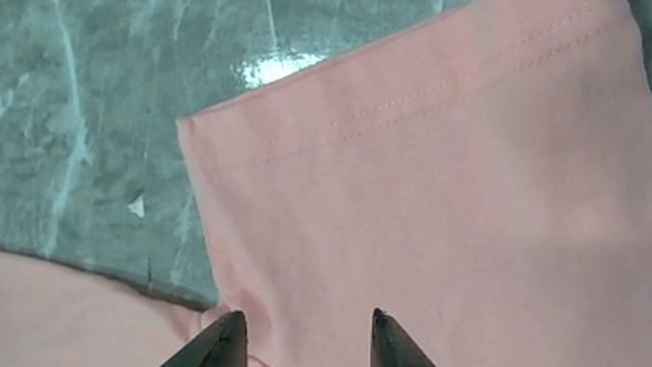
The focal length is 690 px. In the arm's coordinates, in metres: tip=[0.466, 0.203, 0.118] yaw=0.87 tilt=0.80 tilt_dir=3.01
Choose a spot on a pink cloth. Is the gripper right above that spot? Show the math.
Pink cloth: at (473, 176)
Going straight down, the gripper lands at: (461, 240)
Offset right in the picture ~ 0.003 m
Offset up in the picture ~ 0.022 m
Picture right, in the arm's axes = (cos(yaw), sin(yaw)) = (cos(0.87), sin(0.87)) = (0.645, 0.764)
Picture up, in the arm's axes = (-sin(yaw), cos(yaw)) = (-0.764, 0.645)
Move = offset right * picture right + offset up * picture up = 0.003 * (0.645, 0.764) + 0.022 * (-0.764, 0.645) = (-0.015, 0.016) m
Goal = tip + move = (0.466, 0.203) + (-0.015, 0.016) = (0.451, 0.219) m
Length of the move = sqrt((-0.015)**2 + 0.016**2) = 0.022 m
Lined up (within 0.02 m)? 0.022 >= 0.02, so no
